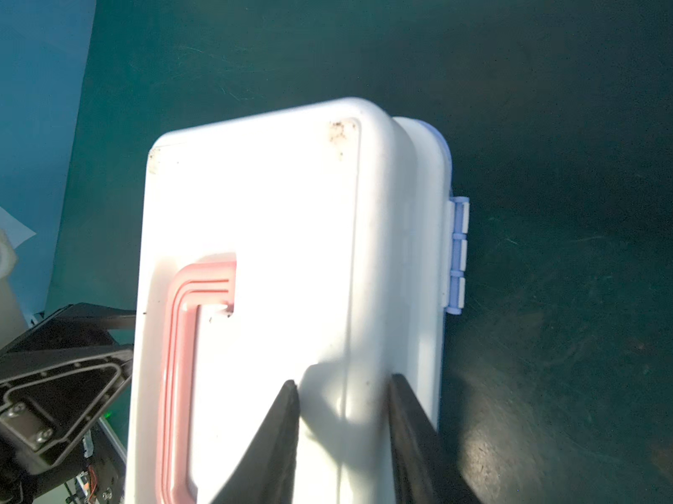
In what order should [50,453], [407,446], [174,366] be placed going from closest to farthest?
[407,446], [174,366], [50,453]

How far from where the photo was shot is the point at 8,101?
0.43m

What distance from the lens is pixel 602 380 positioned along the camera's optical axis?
0.15 meters

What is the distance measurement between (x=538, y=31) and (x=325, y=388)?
221mm

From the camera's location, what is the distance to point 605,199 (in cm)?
15.4

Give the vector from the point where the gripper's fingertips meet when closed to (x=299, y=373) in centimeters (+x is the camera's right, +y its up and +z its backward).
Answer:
(-1.1, 0.8, -0.1)

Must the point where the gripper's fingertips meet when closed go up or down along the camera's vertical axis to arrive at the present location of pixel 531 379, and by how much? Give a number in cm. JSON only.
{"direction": "down", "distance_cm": 2.4}

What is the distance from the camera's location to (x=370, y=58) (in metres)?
0.22

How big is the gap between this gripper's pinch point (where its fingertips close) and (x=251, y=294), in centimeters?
4.7

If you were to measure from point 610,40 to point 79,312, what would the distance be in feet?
1.18

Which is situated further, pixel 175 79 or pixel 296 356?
pixel 175 79

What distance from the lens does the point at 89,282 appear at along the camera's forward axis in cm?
44.7

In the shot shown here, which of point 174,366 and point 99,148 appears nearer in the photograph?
point 174,366

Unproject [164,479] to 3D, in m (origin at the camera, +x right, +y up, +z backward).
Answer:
(-0.083, -0.102, -0.140)

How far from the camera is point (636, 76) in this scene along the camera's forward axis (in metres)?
0.15

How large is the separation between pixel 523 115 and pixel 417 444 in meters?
0.18

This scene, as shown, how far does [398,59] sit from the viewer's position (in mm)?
207

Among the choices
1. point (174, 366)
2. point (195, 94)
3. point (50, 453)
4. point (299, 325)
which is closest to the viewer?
point (299, 325)

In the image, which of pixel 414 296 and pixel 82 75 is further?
pixel 82 75

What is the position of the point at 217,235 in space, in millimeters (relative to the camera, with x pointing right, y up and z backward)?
(-51, 7, -121)

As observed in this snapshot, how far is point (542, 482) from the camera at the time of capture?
0.17m

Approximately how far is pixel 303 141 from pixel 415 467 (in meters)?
0.09

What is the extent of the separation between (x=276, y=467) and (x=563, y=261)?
17.8 cm

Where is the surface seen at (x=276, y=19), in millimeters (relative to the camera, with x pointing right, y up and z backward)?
(-58, 211, -264)

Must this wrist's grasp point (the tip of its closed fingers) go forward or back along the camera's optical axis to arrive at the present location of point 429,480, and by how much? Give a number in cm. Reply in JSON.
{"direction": "back", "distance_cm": 3.6}

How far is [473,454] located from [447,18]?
27.4cm

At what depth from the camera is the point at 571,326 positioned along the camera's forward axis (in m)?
0.16
